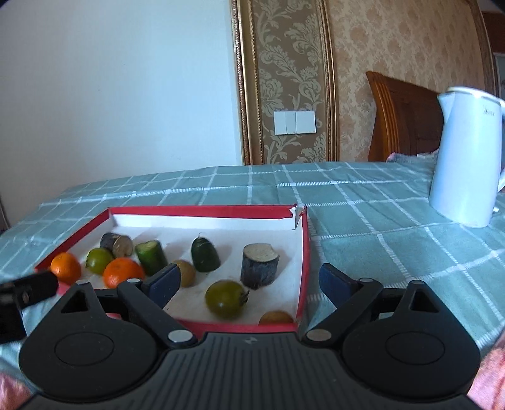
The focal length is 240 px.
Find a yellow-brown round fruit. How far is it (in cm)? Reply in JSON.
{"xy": [188, 272], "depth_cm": 22.1}
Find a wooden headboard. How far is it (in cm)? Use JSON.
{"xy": [409, 118], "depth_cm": 90.9}
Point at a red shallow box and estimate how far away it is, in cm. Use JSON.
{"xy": [232, 226], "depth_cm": 32.2}
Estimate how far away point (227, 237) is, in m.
0.307
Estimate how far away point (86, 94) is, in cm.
66.6
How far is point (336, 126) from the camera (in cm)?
89.6
